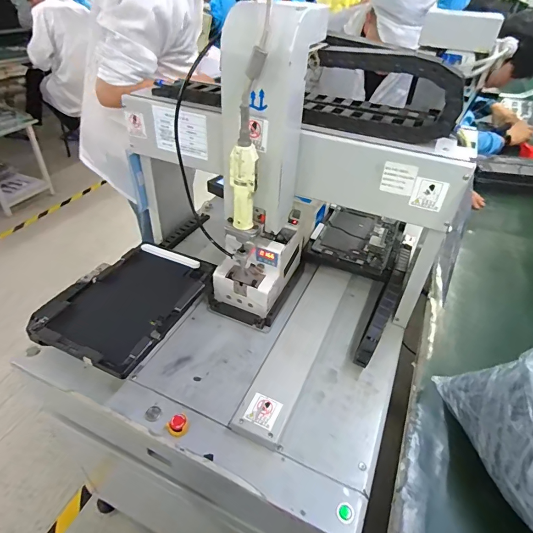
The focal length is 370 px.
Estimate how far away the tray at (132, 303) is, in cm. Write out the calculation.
Edges: (27, 334), (215, 267)
True span ≈ 37.1 cm
Apparent span = √((215 − 27)² + (334 − 267)²) = 200 px
Distance from the camera = focal length × true span / apparent span = 370 × 37.1 / 200 = 68.6 cm
